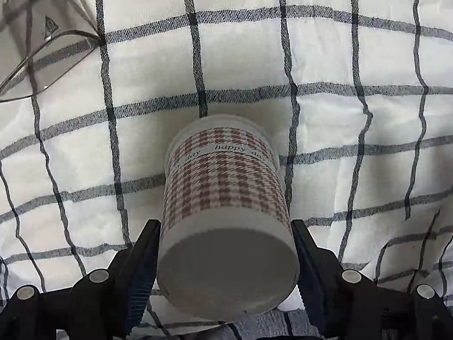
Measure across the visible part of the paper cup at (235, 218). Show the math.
Real span ≈ 5.2 cm
Endpoints: (162, 213), (289, 223)
Apparent span = √((289 − 162)² + (223 − 213)²) = 127 px
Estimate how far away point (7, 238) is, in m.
0.19
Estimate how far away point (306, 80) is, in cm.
16.1
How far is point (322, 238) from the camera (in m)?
0.20
